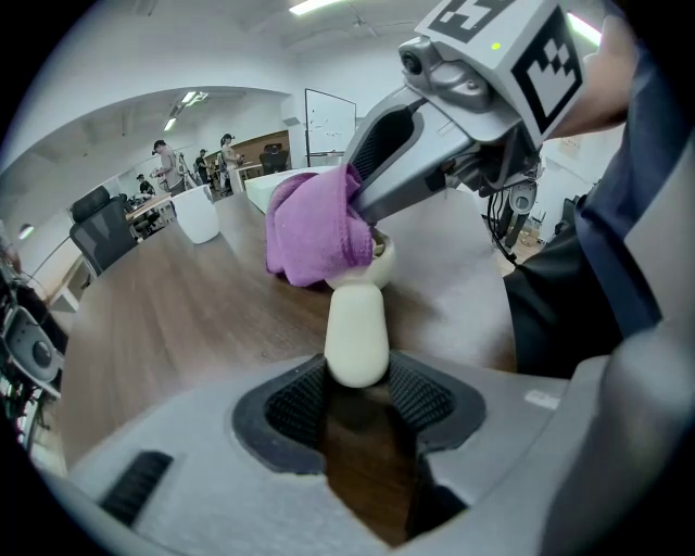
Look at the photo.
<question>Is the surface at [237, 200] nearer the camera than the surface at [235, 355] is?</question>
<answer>no</answer>
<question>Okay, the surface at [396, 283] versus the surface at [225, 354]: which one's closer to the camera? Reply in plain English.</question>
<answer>For the surface at [396, 283] versus the surface at [225, 354], closer to the camera is the surface at [225, 354].</answer>
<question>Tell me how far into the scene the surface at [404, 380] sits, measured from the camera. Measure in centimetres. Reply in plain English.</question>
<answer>From where the picture was taken, the surface at [404, 380] is about 7.5 centimetres away.</answer>
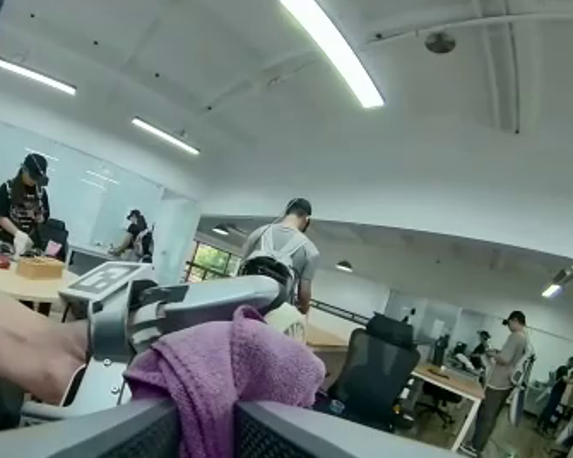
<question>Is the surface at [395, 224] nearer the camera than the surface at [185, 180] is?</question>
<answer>yes</answer>
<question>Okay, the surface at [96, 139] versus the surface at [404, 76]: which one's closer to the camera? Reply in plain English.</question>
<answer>For the surface at [96, 139] versus the surface at [404, 76], closer to the camera is the surface at [404, 76].</answer>
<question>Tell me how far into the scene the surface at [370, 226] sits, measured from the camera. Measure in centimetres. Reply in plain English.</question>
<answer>From where the picture was taken, the surface at [370, 226] is about 327.5 centimetres away.</answer>
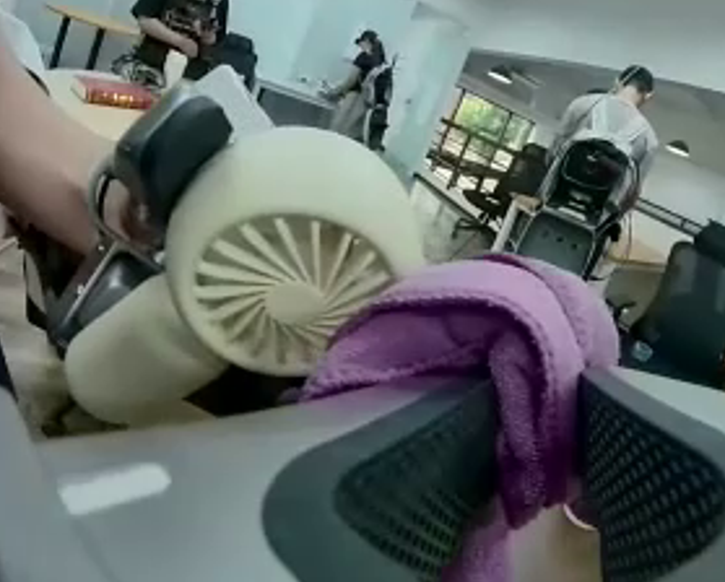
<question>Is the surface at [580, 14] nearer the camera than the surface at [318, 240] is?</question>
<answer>no</answer>
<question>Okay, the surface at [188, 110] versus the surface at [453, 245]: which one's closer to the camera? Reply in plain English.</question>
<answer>For the surface at [188, 110] versus the surface at [453, 245], closer to the camera is the surface at [188, 110].</answer>
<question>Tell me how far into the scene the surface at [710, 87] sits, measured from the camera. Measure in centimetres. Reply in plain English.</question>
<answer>From where the picture was taken, the surface at [710, 87] is about 184.1 centimetres away.</answer>
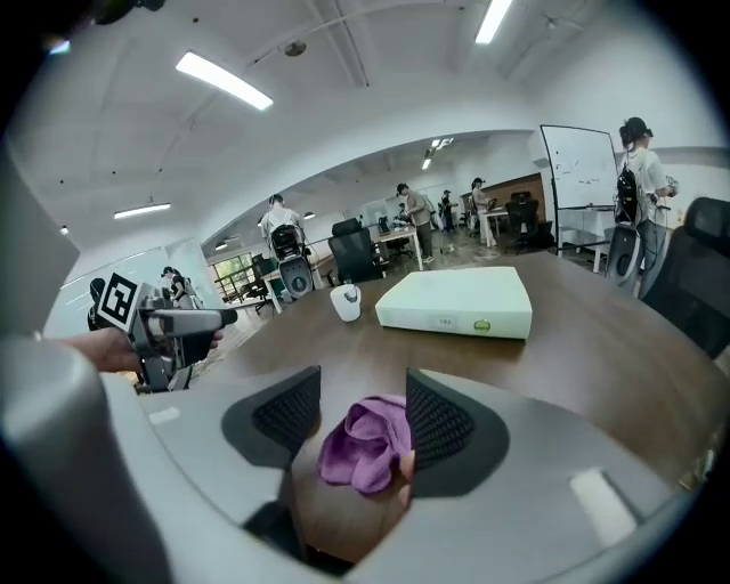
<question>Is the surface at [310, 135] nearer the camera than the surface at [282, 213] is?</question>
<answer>no</answer>
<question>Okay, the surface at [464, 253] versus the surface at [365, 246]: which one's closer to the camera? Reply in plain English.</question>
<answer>For the surface at [464, 253] versus the surface at [365, 246], closer to the camera is the surface at [365, 246].</answer>
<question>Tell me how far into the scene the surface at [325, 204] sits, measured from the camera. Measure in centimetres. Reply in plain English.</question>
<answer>From where the picture was taken, the surface at [325, 204] is about 507.8 centimetres away.</answer>
